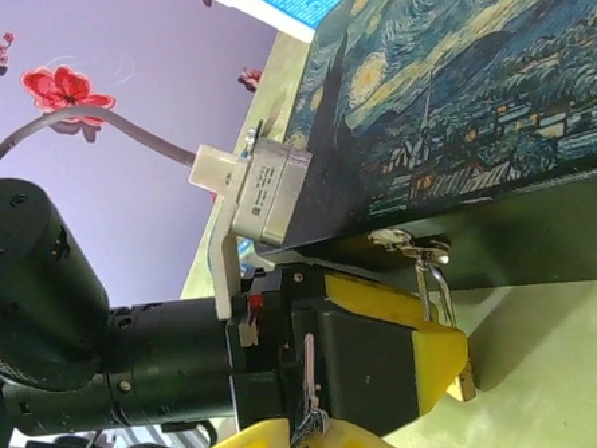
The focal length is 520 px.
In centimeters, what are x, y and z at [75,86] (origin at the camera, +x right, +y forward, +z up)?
(-30.7, 72.4, 19.0)

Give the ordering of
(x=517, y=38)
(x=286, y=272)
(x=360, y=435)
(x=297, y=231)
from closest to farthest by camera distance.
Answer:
1. (x=360, y=435)
2. (x=517, y=38)
3. (x=286, y=272)
4. (x=297, y=231)

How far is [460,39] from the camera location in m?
0.215

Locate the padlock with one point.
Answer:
(442,299)

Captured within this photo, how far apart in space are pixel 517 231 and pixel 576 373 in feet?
0.236

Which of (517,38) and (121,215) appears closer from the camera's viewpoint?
(517,38)

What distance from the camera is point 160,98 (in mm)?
776

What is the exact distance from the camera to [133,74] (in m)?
0.760

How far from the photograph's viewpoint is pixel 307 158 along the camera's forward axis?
0.217 metres

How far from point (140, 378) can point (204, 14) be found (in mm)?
713

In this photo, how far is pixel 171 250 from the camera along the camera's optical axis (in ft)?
2.537

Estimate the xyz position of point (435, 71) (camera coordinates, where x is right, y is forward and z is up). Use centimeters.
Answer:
(5.7, 22.2, 6.4)

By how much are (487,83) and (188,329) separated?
0.150m

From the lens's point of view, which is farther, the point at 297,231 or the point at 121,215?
the point at 121,215

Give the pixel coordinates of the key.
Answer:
(310,360)

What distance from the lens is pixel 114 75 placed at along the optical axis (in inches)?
29.46

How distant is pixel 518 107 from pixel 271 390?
0.132 meters

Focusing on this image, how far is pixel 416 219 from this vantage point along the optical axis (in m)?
0.197

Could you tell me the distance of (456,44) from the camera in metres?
0.215
